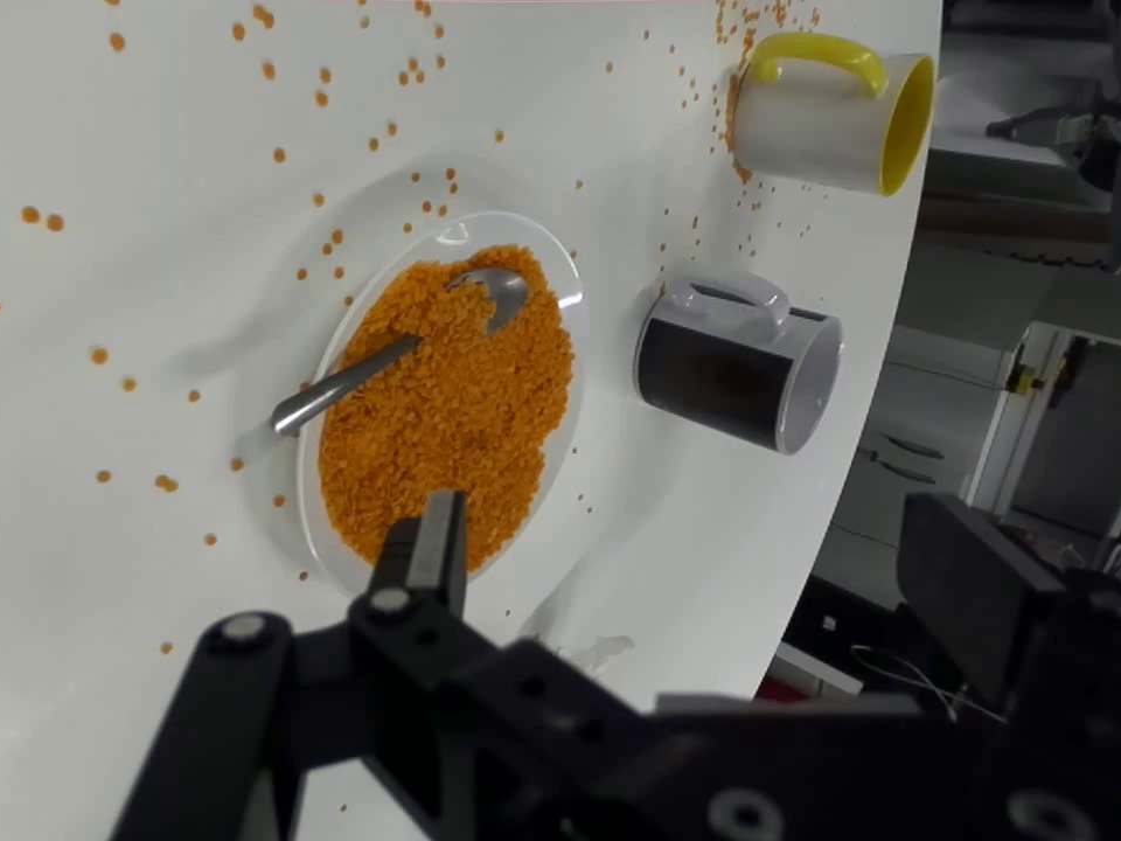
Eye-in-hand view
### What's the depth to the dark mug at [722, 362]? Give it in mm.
Close to 468 mm.

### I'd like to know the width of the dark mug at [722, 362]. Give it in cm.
It measures about 12.7 cm.

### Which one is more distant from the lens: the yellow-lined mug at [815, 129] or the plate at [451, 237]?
It's the yellow-lined mug.

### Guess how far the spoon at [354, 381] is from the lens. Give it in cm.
Close to 30.0 cm.

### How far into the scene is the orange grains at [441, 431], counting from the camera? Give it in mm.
It's 361 mm away.

